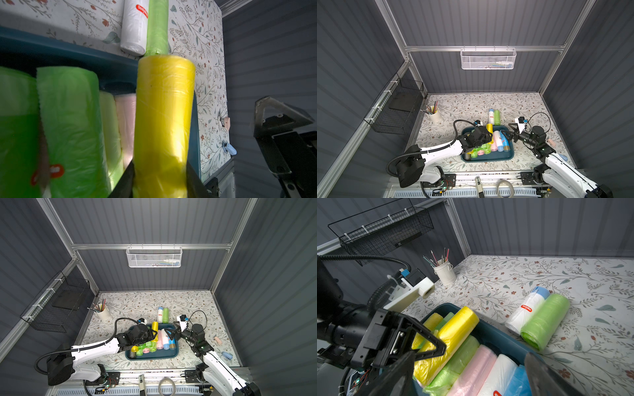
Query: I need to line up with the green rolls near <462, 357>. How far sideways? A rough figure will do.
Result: Left 0.02 m.
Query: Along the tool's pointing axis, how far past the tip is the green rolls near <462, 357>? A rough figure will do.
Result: 0.10 m.
